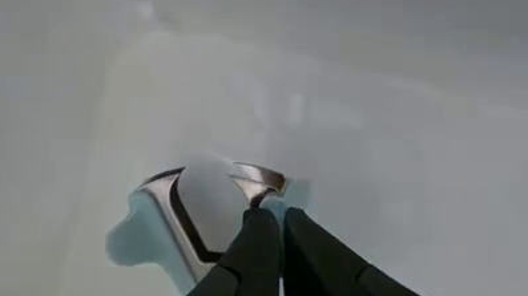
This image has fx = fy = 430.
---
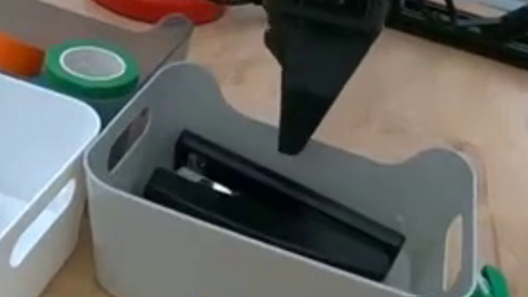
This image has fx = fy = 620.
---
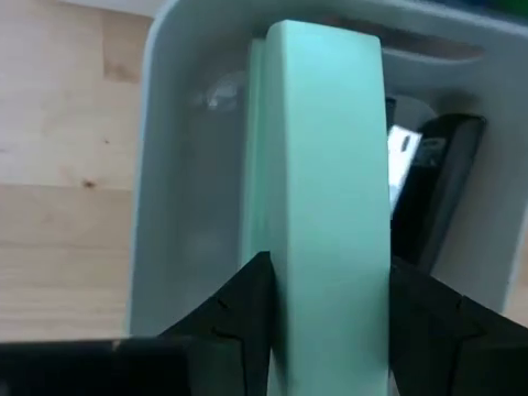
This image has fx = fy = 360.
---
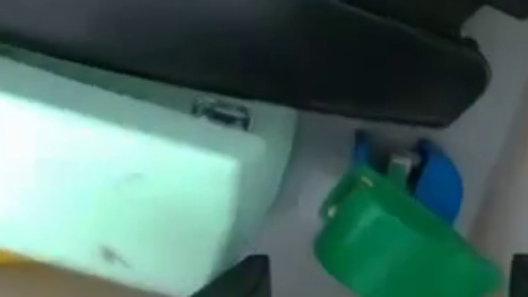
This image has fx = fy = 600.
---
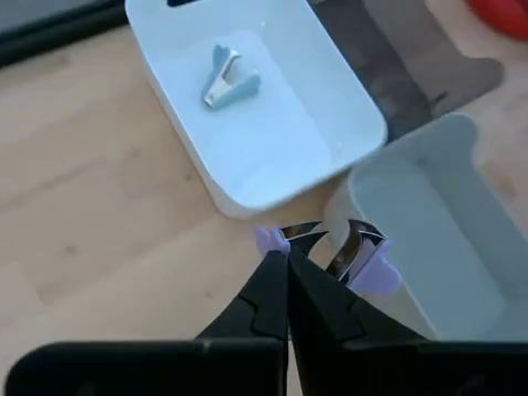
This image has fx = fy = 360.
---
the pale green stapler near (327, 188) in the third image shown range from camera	9 centimeters
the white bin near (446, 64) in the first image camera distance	13 centimeters
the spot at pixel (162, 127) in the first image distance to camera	14 centimeters
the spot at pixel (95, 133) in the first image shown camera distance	14 centimeters
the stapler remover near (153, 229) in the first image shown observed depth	12 centimeters
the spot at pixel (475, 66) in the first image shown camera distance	13 centimeters
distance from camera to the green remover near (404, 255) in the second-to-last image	13 centimeters
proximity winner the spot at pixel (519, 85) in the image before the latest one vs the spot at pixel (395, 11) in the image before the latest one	The spot at pixel (395, 11) in the image before the latest one
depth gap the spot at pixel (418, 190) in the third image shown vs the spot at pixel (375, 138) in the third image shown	6 centimeters
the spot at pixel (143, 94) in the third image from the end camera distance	9 centimeters
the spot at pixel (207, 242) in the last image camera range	30 centimeters
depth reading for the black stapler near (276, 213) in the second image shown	37 centimeters
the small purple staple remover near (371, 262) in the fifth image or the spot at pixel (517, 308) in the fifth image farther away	The spot at pixel (517, 308) in the fifth image
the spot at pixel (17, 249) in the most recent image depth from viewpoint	27 centimeters
